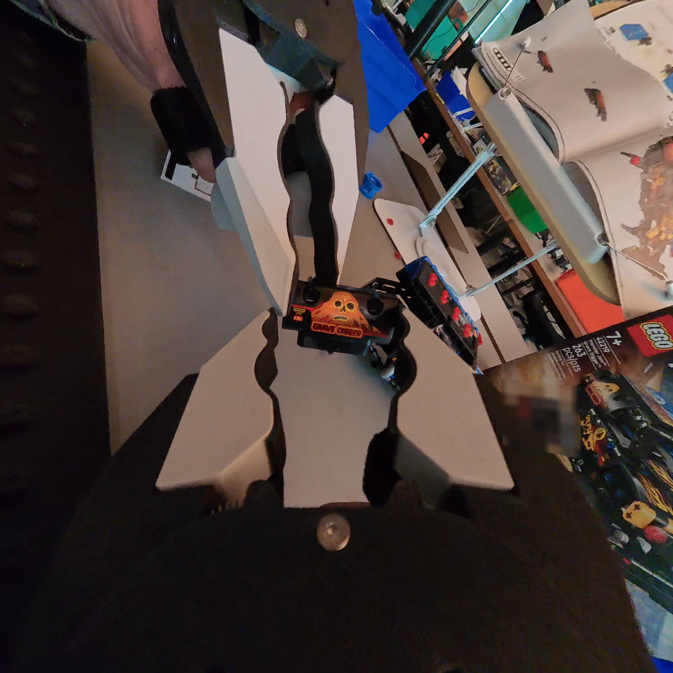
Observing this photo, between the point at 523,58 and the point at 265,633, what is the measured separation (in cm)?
51.2

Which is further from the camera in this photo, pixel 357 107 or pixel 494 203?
pixel 494 203

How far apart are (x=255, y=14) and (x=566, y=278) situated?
184.2cm

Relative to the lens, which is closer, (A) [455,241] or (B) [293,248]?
(B) [293,248]

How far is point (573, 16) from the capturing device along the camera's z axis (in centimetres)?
32.0

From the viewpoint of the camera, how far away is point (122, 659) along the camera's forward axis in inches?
1.44

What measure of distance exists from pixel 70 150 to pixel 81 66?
8.2 centimetres

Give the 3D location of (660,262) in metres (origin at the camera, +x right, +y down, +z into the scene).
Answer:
(0.314, -0.072, 0.274)

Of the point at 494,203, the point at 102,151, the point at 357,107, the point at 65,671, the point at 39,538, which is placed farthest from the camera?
the point at 494,203

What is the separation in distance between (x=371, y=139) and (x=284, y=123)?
0.497 metres

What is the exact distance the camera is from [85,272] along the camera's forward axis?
135 mm

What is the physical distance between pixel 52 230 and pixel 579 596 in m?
0.211

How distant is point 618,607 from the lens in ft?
0.146

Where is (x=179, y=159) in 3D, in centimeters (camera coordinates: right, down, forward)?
(-7.1, -8.0, 12.8)

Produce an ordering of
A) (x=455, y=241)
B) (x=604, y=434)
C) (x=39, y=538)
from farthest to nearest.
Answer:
1. (x=455, y=241)
2. (x=604, y=434)
3. (x=39, y=538)

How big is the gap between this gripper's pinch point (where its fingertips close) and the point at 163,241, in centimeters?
12.6

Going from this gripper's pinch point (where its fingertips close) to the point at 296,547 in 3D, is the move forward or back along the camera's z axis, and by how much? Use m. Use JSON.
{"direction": "back", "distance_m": 0.105}

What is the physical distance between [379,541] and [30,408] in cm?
13.1

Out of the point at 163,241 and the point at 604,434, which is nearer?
the point at 163,241

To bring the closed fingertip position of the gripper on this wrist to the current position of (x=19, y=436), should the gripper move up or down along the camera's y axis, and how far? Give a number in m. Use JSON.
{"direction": "down", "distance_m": 0.050}

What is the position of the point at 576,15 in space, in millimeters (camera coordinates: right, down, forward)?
(272, -363, 320)

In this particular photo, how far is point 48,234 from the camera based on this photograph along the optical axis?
0.129 meters

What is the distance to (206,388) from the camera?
0.084 metres

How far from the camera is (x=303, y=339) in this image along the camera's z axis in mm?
147

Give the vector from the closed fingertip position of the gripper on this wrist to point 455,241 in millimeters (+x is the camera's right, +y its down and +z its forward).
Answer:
(245, -180, 427)

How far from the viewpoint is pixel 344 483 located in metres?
0.191

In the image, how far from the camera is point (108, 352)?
0.462 feet
